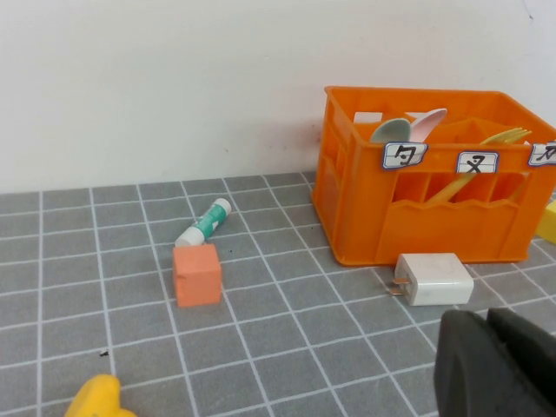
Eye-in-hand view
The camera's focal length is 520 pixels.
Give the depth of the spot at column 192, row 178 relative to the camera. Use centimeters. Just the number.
64.6
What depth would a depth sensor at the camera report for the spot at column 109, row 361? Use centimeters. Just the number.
39.8
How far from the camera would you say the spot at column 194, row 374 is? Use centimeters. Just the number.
39.2
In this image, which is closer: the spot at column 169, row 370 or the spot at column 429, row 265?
spot at column 169, row 370
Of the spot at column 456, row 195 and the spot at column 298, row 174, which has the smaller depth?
spot at column 456, row 195
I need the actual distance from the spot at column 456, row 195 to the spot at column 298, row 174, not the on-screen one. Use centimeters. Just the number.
23.1
